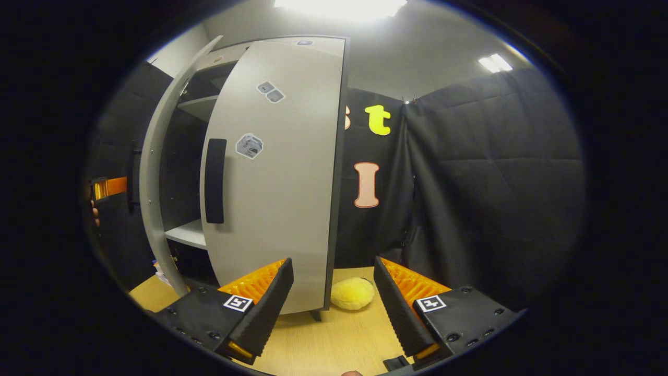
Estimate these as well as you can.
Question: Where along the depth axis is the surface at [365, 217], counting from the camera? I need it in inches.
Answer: 45.2

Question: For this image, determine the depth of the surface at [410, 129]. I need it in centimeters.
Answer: 111.8

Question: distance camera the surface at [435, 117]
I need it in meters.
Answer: 0.847

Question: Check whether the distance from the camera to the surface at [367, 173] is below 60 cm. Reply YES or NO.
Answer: NO

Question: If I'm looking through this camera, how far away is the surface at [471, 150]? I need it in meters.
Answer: 0.608

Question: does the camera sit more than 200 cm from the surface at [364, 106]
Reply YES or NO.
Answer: NO

